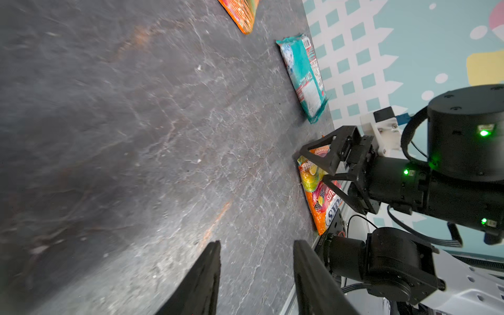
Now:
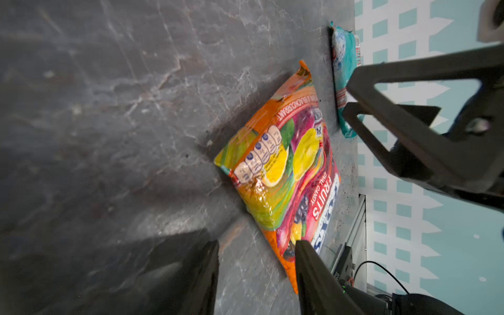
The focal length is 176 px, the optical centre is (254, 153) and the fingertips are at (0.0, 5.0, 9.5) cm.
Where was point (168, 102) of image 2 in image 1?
[172, 147]
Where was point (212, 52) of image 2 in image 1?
[189, 111]
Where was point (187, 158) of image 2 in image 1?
[188, 172]
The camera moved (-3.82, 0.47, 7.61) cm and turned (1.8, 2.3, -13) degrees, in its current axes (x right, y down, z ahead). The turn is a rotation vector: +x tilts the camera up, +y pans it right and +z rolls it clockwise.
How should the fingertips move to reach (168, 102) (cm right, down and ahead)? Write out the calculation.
In image 1: (172, 147)
Lens distortion: small
With the camera's turn undone = (172, 147) rotated by (-1.8, -2.3, 13) degrees = (166, 133)
Shift in y = 133 - 102 = 31 px
Pixels from centre = 133 - 153 = -20 px
Depth = (focal length · move down - pixels from centre · move ahead) / shift = (176 · 0.47 - (-20) · 7.61) / 31 = (82.72 - (-152.2)) / 31 = 234.92 / 31 = 7.6 cm
Right of the camera ≈ -3.7 cm
Down from the camera ≈ -2.0 cm
From the fingertips = (right, down, depth) - fingertips = (-3.7, -2.0, 7.6) - (0.0, 5.0, 9.5) = (-3.7, -7.0, -1.9) cm
Between the fingers? no
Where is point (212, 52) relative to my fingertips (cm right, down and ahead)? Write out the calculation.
In image 1: (189, 111)
Lens distortion: small
With the camera's turn undone = (189, 111) rotated by (-1.8, -2.3, 13) degrees = (192, 102)
Shift in y = 102 - 52 = 50 px
Pixels from centre = 102 - 153 = -51 px
Depth = (focal length · move down - pixels from centre · move ahead) / shift = (176 · 0.47 - (-51) · 7.61) / 50 = (82.72 - (-388.11)) / 50 = 470.83 / 50 = 9.4 cm
Right of the camera ≈ -2.2 cm
Down from the camera ≈ -5.0 cm
From the fingertips = (right, down, depth) - fingertips = (-2.2, -5.0, 9.4) - (0.0, 5.0, 9.5) = (-2.2, -10.0, -0.1) cm
Between the fingers? no
